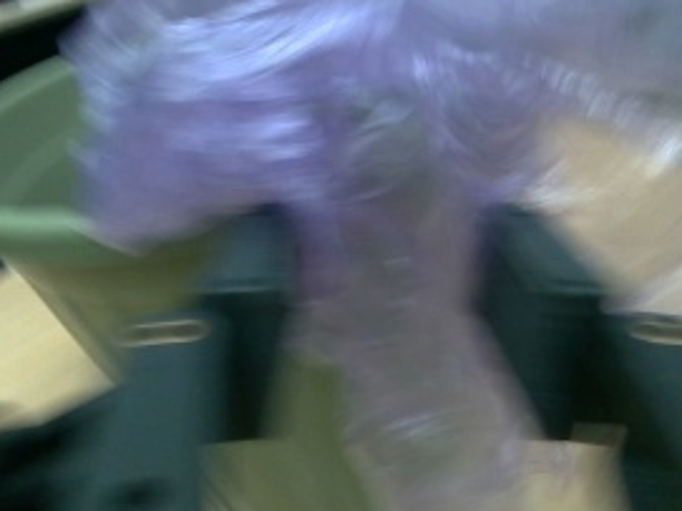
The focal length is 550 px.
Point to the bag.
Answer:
[401,313]

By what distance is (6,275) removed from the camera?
49.3cm

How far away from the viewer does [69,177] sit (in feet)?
0.839

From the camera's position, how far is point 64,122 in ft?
0.832

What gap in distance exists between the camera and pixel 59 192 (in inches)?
9.81

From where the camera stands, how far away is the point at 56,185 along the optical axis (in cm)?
24.9
